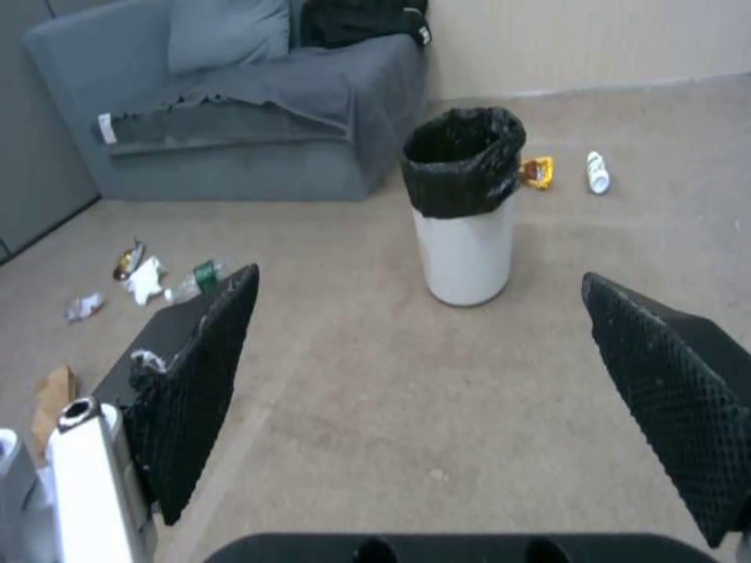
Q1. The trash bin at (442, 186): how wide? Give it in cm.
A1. 20.1 cm

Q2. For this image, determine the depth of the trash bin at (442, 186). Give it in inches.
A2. 28.0 in

